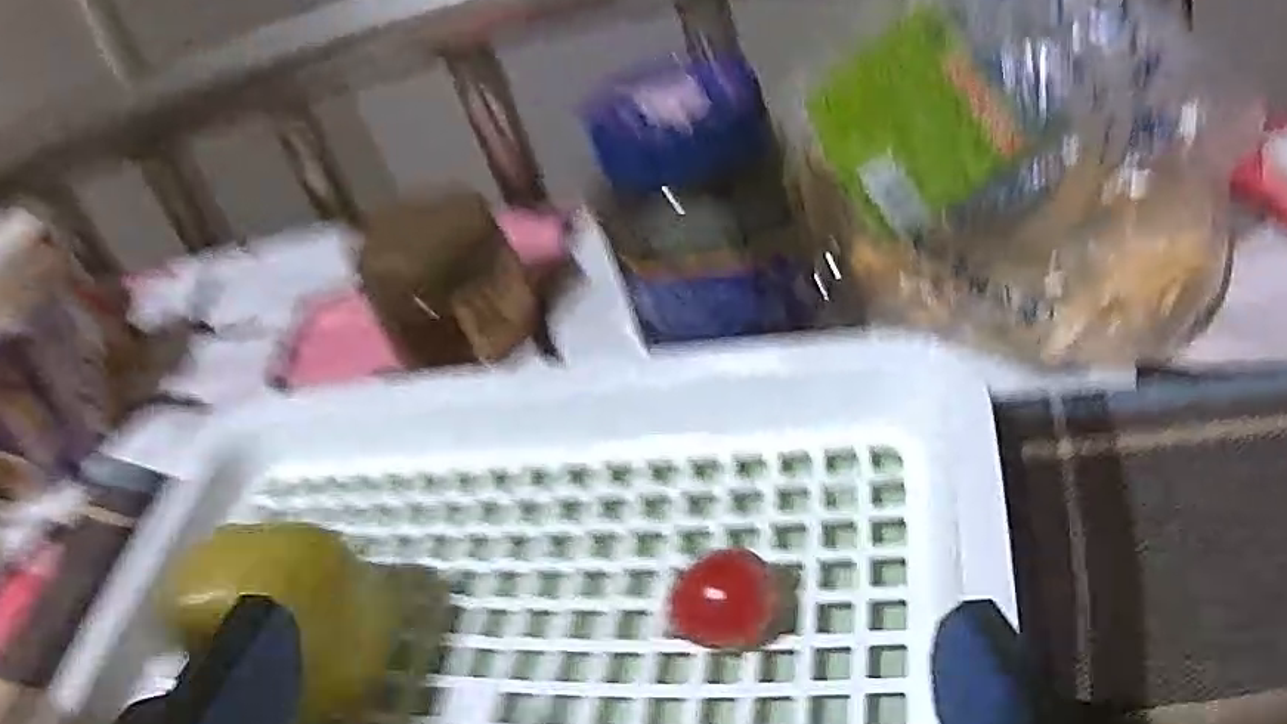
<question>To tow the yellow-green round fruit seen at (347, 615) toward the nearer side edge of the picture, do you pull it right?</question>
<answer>no</answer>
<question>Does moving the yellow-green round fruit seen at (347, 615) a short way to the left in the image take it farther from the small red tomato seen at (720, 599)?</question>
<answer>yes</answer>
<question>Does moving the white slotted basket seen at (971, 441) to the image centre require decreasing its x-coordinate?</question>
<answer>yes</answer>
